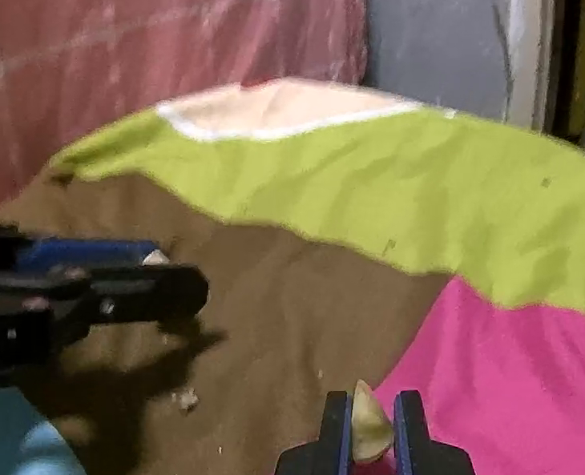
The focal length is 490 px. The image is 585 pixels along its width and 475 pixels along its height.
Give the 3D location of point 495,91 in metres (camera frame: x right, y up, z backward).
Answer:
(0.285, 0.216, -0.646)

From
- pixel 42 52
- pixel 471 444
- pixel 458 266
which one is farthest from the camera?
pixel 42 52

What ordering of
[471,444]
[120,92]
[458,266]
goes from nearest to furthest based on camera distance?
[471,444], [458,266], [120,92]

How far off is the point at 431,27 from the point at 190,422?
2.177 ft

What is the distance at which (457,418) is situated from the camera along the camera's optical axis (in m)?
0.131

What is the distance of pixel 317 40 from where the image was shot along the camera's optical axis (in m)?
0.566

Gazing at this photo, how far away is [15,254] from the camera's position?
0.162 metres

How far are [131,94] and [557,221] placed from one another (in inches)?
13.44

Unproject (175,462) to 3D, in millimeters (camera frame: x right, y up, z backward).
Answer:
(-36, -65, -132)

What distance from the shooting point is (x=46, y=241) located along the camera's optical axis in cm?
16.6

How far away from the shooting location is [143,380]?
16.1cm

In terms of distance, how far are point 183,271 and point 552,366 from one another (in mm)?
125

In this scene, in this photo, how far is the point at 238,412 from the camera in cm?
14.7

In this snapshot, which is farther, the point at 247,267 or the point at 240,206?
the point at 240,206

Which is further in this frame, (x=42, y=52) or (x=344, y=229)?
(x=42, y=52)

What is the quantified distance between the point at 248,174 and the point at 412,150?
103 mm

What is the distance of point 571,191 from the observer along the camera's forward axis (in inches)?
9.44

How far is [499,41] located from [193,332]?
0.617 meters

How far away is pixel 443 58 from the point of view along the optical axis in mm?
665

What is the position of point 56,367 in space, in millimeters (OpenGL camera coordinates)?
(-89, -46, -165)

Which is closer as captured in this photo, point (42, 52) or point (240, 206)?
point (240, 206)

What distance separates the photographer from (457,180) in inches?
10.37

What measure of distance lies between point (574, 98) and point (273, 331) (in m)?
1.451
